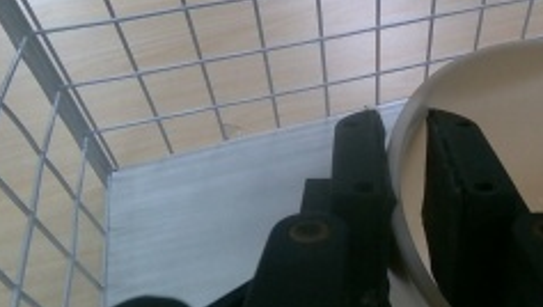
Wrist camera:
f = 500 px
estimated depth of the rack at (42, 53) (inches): 8
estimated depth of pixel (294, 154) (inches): 9
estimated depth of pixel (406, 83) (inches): 10
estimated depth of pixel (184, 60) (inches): 12
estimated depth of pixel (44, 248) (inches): 9
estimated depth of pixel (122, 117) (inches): 11
